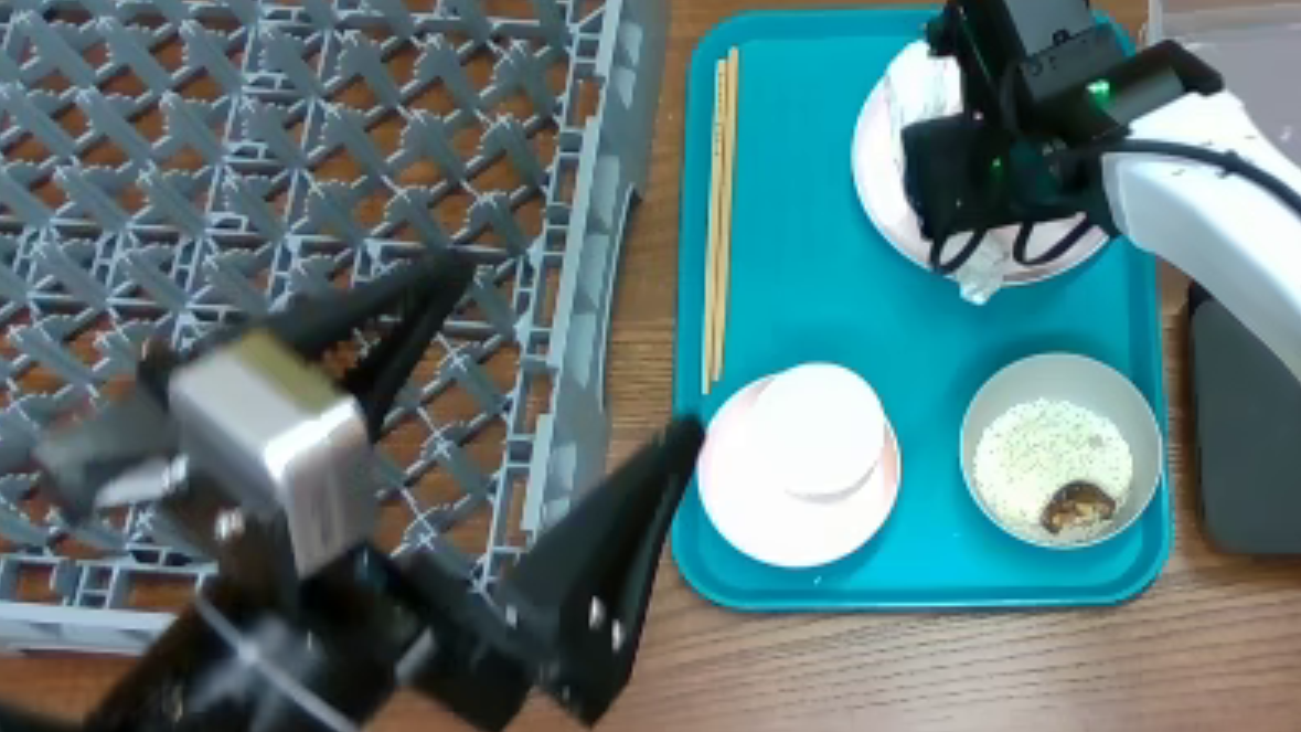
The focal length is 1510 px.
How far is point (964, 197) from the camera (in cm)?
84.3
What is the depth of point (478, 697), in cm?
40.5
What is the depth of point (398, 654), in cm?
37.3
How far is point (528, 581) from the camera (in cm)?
37.7
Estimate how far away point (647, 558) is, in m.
0.426
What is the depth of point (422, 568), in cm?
43.5
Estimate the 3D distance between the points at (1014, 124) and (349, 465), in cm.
42.7
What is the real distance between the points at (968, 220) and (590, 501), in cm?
47.7
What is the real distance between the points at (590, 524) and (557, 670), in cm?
3.8
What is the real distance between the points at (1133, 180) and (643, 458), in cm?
31.2
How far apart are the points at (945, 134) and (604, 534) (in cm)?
48.8
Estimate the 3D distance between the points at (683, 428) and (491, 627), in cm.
7.8
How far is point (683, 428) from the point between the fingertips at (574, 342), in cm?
5.2
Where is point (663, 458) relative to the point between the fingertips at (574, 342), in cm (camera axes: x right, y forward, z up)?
3.1, -3.3, -3.2
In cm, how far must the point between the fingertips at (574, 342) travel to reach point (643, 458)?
5.7
